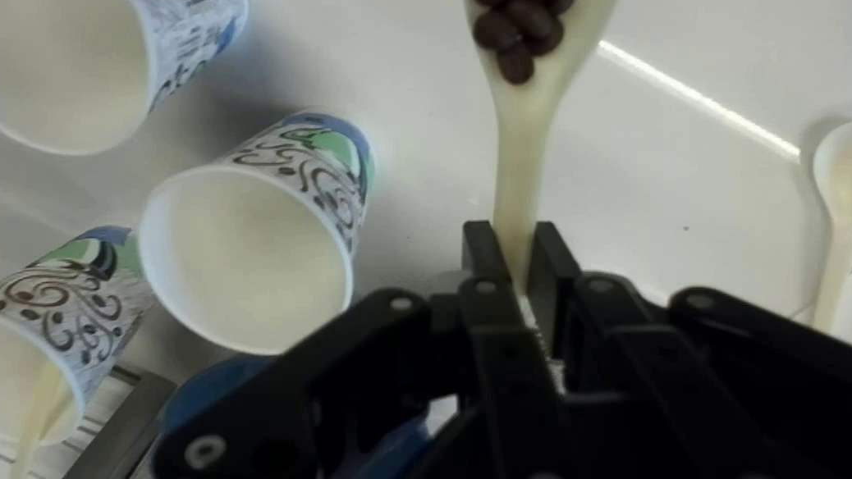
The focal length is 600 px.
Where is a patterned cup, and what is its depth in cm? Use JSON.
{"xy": [59, 316], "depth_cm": 29.6}
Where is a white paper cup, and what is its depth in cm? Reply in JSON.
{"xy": [81, 12], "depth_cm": 22.3}
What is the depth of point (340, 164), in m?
0.271
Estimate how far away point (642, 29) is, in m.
0.280
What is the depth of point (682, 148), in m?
0.302
